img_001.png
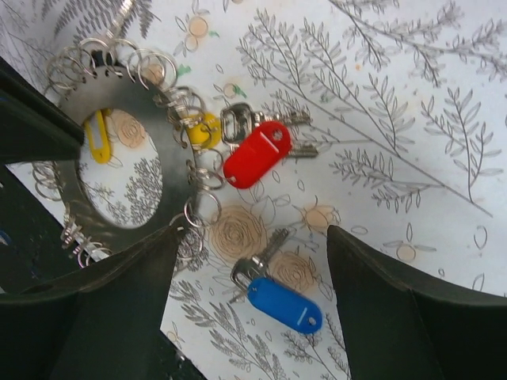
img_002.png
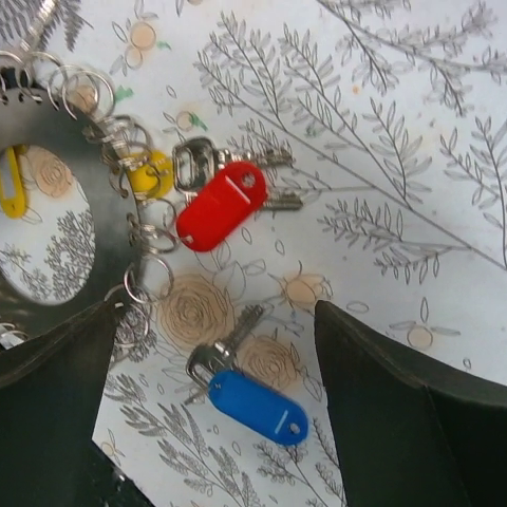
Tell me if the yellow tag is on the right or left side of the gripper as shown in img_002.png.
left
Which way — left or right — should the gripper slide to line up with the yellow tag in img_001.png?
left
